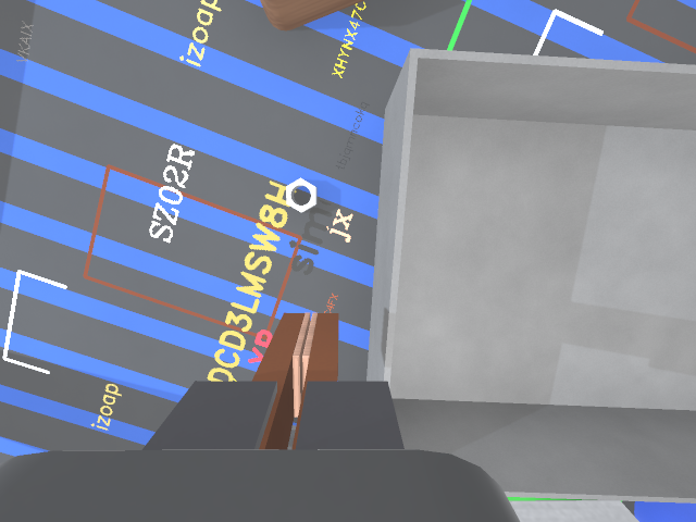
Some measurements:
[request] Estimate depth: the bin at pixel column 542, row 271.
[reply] 17cm
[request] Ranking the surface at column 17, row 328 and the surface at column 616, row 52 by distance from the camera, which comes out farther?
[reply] the surface at column 17, row 328
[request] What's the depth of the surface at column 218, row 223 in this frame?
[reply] 17cm
